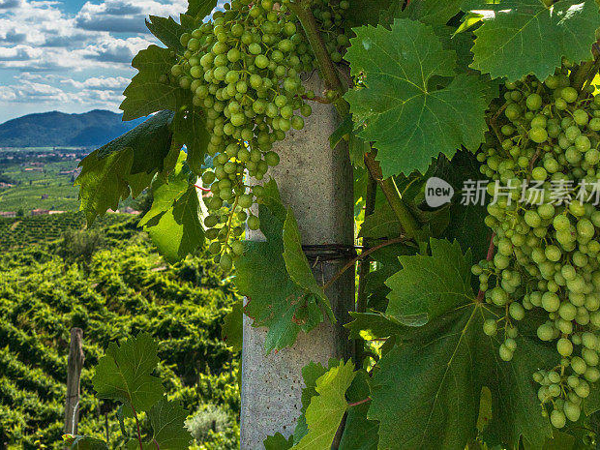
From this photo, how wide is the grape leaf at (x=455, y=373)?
approximately 5.9 inches
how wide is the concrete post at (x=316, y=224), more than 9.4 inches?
no
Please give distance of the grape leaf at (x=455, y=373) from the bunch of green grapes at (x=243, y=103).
approximately 10.0 inches
